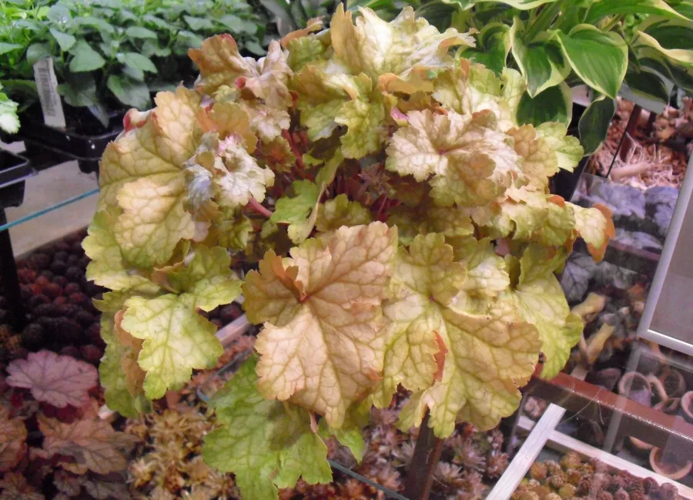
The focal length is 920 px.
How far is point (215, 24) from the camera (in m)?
1.32
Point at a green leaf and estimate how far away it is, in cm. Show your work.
Position in the image: (546, 307)
Opposite edges: (530, 246), (560, 370)
Size in the image = √((560 - 530)² + (370 - 246)²) = 128 px
Physical size ≈ 11.4 cm
Depth = focal length × physical size / size in the image = 920 × 11.4 / 128 = 81.9 cm
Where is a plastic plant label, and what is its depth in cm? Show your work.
Position in the image: (48, 93)
Opposite edges: (41, 59), (56, 126)
Size in the image = √((56 - 41)² + (126 - 59)²) = 69 px
Physical size ≈ 8.4 cm
Depth = focal length × physical size / size in the image = 920 × 8.4 / 69 = 112.0 cm
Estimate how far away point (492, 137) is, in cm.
74.4
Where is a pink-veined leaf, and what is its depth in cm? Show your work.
Position in the image: (54, 378)
Opposite edges: (7, 368), (94, 386)
Size in the image = √((94 - 7)² + (386 - 368)²) = 89 px
Physical size ≈ 9.7 cm
Depth = focal length × physical size / size in the image = 920 × 9.7 / 89 = 100.3 cm
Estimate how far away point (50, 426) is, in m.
0.99
